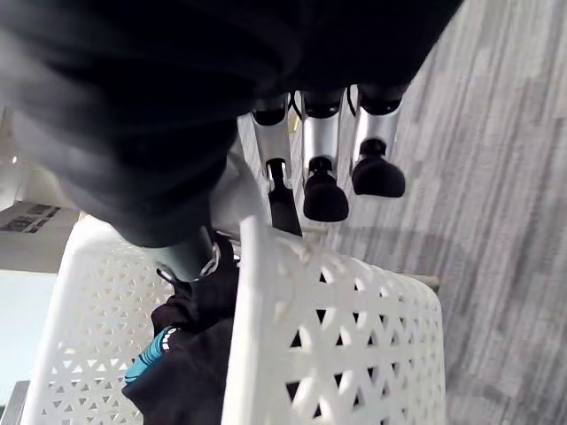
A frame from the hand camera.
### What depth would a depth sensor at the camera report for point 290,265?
Around 3.9 inches.

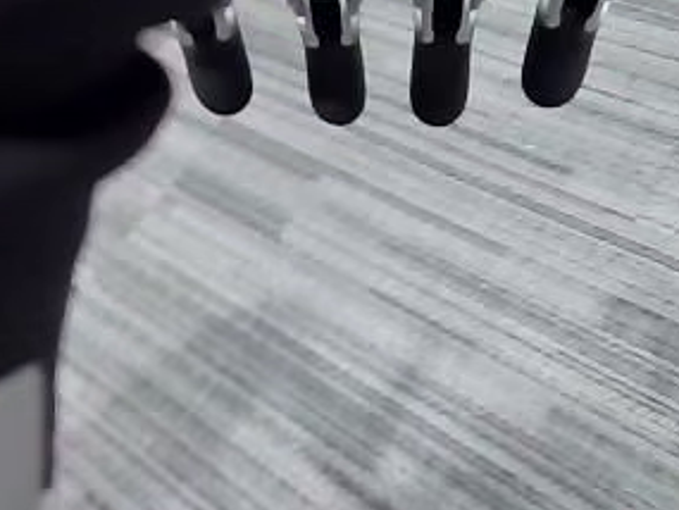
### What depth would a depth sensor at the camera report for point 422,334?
Around 24.0 inches.

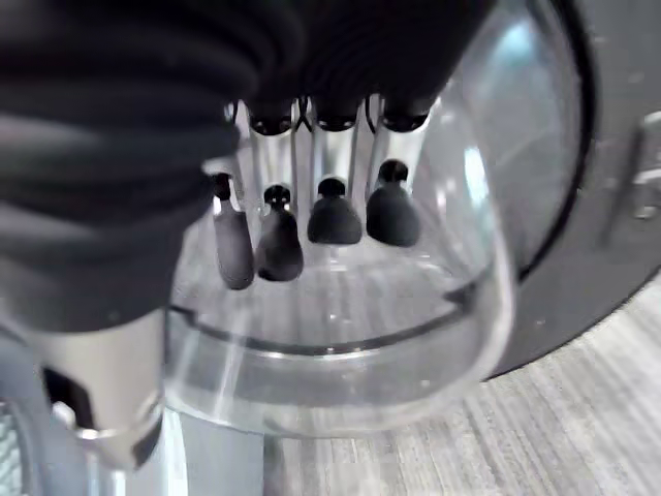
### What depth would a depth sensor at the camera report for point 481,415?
Around 17.4 inches.

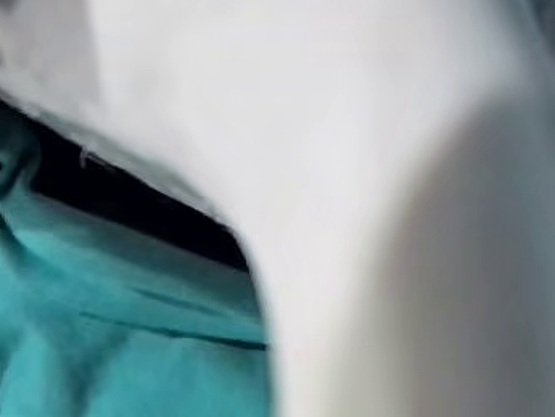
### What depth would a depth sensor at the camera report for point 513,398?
Around 2.2 inches.

